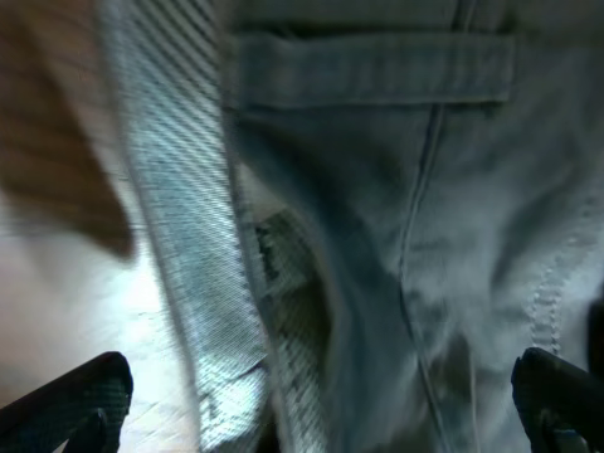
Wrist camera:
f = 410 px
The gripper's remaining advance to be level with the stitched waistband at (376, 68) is 4.0 centimetres.
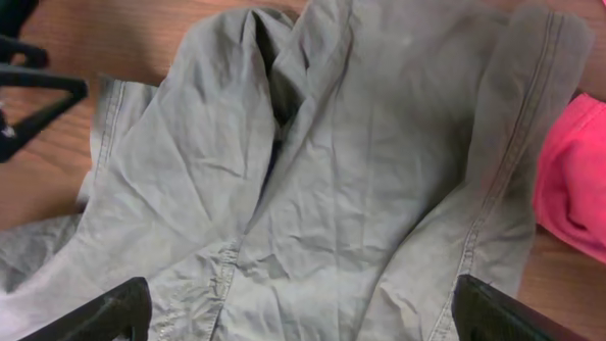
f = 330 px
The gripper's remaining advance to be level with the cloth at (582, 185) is 14.7 centimetres.
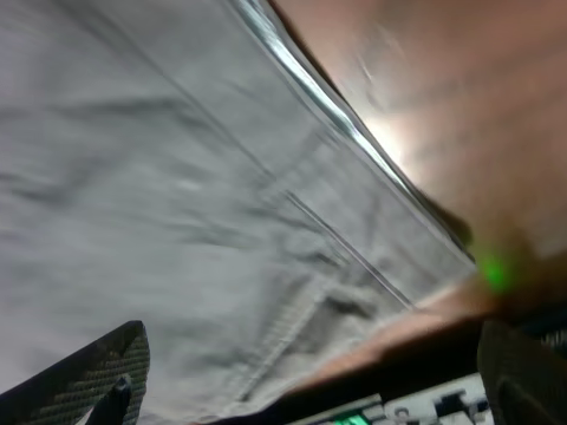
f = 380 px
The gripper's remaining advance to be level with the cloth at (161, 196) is 8.9 centimetres.
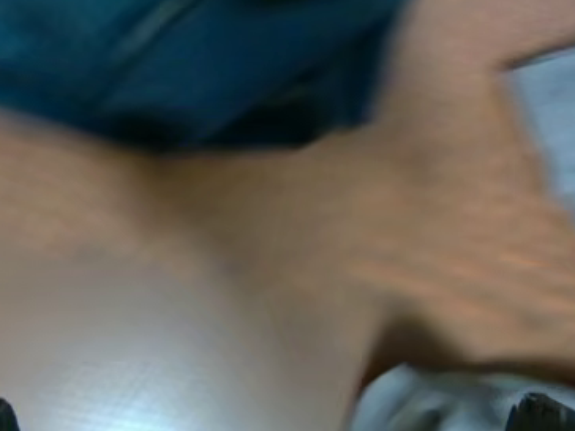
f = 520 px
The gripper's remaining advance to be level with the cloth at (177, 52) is 11.1 centimetres.
